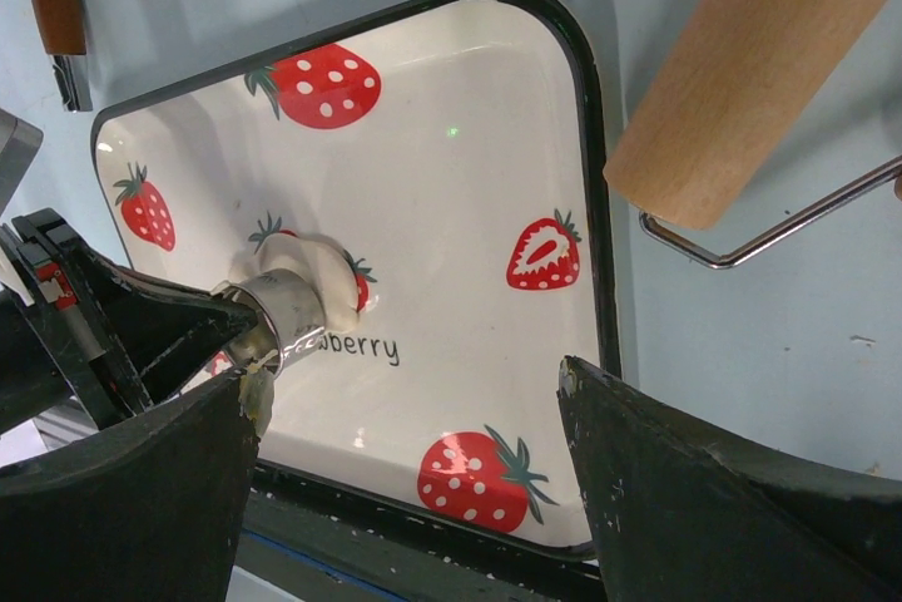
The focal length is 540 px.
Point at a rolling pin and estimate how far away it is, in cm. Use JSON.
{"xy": [758, 53], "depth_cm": 13.5}
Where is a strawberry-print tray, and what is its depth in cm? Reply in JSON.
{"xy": [385, 143], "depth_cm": 25.3}
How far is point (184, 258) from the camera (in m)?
0.386
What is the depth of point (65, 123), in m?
0.415
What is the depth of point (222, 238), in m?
0.353
